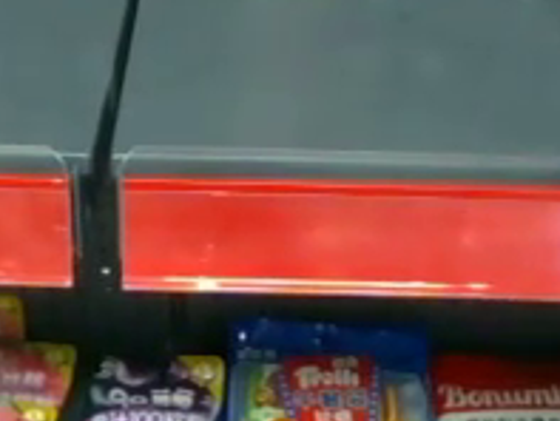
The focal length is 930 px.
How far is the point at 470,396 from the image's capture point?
71.6 centimetres

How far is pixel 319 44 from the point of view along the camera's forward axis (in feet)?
1.261

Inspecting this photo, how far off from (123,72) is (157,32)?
2.5 centimetres

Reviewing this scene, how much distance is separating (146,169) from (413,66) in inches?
4.71

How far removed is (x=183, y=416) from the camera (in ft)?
2.224

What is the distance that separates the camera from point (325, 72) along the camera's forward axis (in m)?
0.365

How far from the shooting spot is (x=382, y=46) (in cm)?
38.4

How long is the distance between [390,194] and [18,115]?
5.34 inches

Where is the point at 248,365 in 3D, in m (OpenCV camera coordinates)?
(-0.025, 0.119, 0.699)

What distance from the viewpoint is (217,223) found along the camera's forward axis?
31.5cm

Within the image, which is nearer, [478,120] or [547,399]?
[478,120]

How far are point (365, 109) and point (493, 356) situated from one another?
0.462 meters

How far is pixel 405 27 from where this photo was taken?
0.400 metres

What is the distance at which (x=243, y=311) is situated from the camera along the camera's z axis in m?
0.763

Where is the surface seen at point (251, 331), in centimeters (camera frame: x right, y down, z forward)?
(-2.3, 9.6, 72.0)

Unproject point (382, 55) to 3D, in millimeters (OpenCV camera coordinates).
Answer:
(39, -59, 379)

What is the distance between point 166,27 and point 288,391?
365 millimetres

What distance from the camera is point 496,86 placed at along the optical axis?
1.186 feet

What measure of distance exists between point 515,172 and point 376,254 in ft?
0.173
